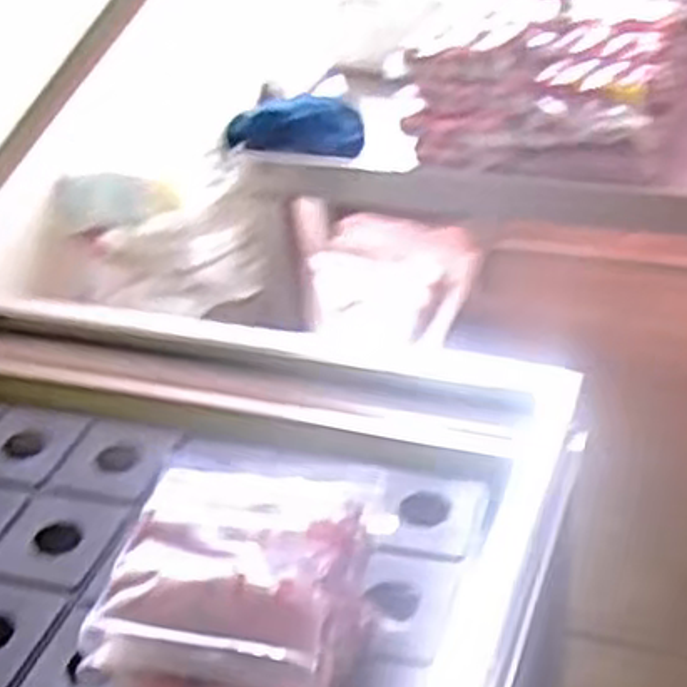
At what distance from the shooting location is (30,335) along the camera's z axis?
104.1 cm

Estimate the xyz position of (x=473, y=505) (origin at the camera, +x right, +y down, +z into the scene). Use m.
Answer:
(0.094, 0.117, 0.805)

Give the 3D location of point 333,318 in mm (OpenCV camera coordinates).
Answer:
(-18, -46, 2029)

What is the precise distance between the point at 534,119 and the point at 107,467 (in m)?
0.56

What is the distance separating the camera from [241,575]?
1.991 feet

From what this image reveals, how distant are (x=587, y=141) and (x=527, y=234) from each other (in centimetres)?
164.6

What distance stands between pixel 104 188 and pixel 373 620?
1.12 metres

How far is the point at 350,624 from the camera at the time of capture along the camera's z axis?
659mm

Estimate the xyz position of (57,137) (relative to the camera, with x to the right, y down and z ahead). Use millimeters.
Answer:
(-410, -295, 1607)

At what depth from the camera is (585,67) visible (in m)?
1.18

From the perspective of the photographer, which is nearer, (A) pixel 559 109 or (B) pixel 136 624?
(B) pixel 136 624

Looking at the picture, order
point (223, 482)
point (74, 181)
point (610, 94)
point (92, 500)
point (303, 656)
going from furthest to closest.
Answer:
1. point (74, 181)
2. point (610, 94)
3. point (92, 500)
4. point (223, 482)
5. point (303, 656)

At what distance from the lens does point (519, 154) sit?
1157 millimetres

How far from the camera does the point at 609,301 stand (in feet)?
9.06

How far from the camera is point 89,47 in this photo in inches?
30.70

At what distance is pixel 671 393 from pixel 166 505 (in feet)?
7.43

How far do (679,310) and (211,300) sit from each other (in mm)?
1407

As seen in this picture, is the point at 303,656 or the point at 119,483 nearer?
the point at 303,656

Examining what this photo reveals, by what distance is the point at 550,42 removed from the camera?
4.030ft

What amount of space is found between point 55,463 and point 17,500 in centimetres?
4.7

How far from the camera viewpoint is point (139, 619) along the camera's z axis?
1.992 ft

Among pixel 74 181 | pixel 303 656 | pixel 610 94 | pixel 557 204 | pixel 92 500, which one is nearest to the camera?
pixel 303 656

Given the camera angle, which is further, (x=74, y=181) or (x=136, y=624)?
(x=74, y=181)
